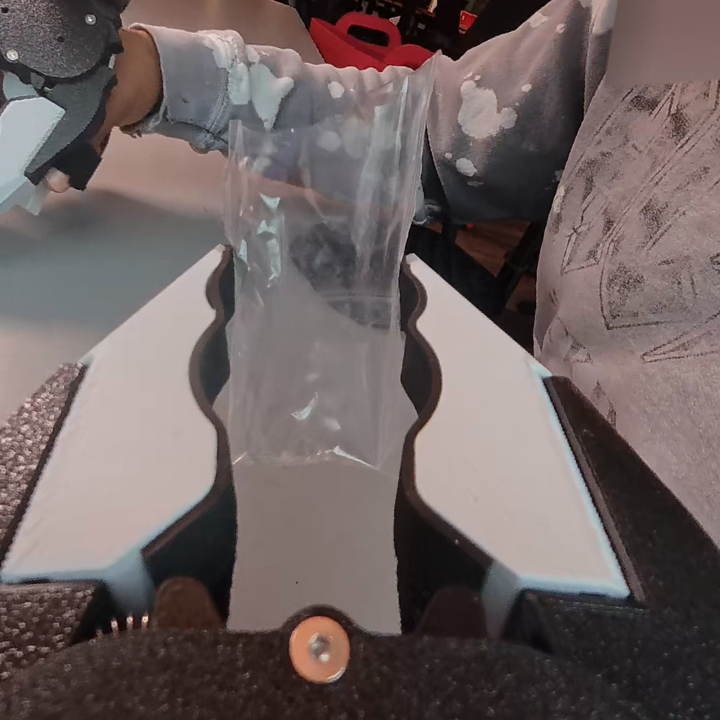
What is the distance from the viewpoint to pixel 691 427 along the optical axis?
23.4 centimetres

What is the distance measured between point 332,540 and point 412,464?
16.5 centimetres

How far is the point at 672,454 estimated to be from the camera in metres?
0.241

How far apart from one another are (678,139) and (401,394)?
19.1cm

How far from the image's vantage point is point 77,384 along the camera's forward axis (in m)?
0.086

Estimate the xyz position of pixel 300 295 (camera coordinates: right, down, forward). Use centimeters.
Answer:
(-1.6, -1.7, 13.4)

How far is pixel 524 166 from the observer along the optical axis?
372 millimetres

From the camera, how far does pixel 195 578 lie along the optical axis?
0.244 feet

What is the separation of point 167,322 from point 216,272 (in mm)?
20

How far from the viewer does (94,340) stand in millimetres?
263

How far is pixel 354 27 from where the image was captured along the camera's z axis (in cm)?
128.1

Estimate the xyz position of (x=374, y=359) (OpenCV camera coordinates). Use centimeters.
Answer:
(0.3, -0.1, 14.3)

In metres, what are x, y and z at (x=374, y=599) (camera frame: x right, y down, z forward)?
(0.004, 0.092, 0.218)

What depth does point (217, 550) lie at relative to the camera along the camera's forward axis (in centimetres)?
7.5

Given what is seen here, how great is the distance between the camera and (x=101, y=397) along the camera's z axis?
85 millimetres
